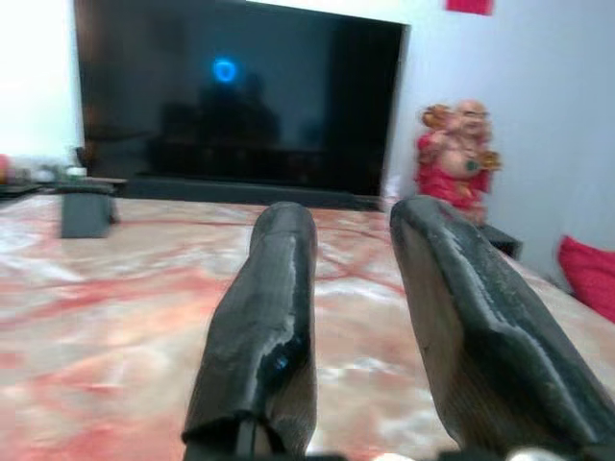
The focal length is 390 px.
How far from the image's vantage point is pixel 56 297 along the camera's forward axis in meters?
0.418

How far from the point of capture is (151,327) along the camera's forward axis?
1.244 feet

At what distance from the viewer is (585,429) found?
0.063m

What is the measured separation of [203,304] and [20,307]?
0.182 meters

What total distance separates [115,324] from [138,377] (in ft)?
0.297

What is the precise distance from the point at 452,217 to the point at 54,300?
456 mm

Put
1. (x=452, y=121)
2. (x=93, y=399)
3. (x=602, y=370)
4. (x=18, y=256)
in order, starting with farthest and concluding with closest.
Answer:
1. (x=452, y=121)
2. (x=18, y=256)
3. (x=602, y=370)
4. (x=93, y=399)

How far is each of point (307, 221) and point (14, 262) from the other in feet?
1.818

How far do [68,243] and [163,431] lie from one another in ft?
1.357

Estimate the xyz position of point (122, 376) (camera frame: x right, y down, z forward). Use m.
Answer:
(-0.148, 0.123, 0.310)

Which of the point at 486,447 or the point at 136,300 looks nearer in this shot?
the point at 486,447

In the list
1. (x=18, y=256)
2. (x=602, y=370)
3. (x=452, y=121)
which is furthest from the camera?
(x=452, y=121)

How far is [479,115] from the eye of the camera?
142.0 centimetres

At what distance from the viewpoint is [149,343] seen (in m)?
0.354

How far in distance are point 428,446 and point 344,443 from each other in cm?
6.0

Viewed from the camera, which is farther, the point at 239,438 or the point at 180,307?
the point at 180,307

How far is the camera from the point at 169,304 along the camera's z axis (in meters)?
0.421

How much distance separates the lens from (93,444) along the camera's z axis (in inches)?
9.77

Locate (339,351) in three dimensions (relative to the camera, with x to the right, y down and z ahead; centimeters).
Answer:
(3.3, 12.2, 36.5)

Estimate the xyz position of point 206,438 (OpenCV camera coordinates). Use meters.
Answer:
(-0.018, 0.039, 0.069)

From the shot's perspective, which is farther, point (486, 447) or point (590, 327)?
point (590, 327)

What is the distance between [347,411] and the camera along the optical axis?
0.961 feet

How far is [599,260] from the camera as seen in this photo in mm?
888
